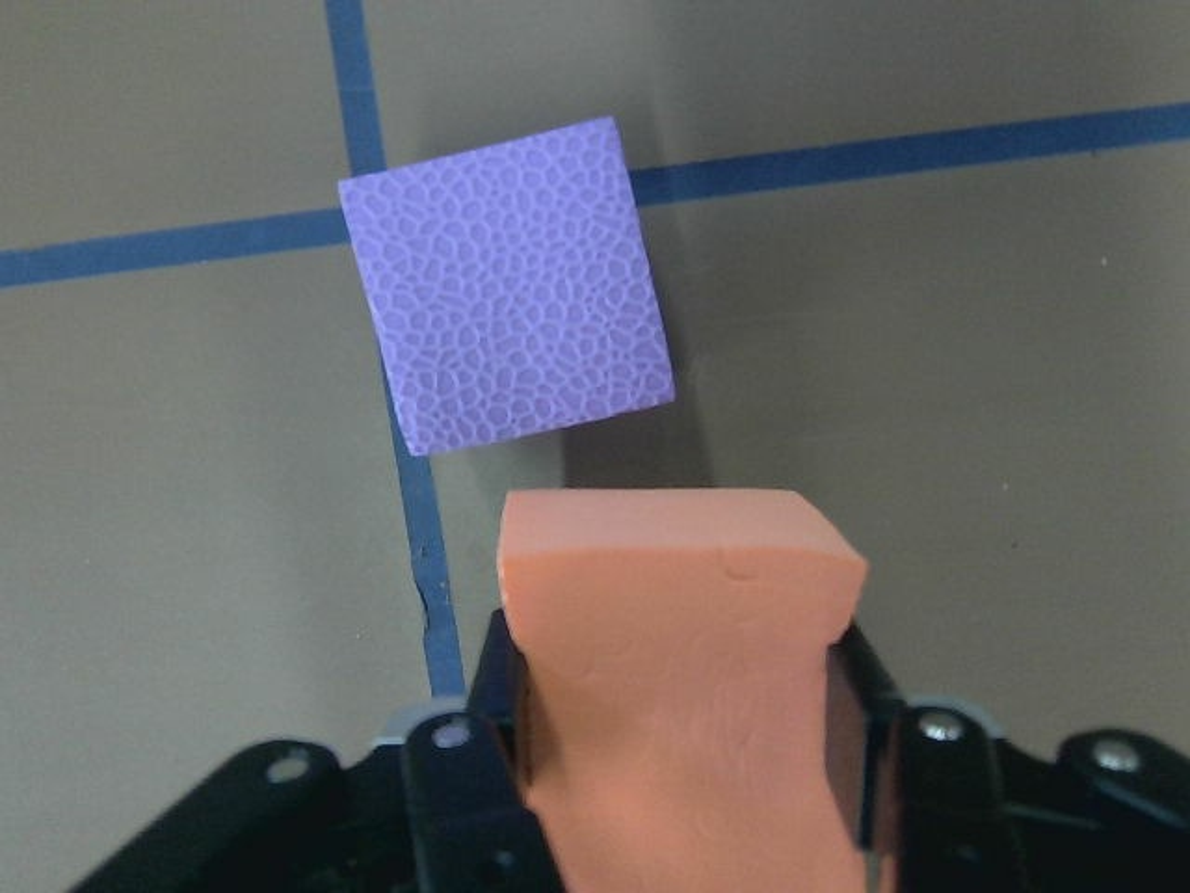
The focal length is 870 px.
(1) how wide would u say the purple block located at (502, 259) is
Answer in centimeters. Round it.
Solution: 6 centimeters
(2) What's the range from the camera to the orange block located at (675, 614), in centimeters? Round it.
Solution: 14 centimeters
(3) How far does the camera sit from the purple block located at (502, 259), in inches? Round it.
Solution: 7 inches
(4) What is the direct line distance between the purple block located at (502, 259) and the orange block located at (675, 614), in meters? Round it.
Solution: 0.08 meters
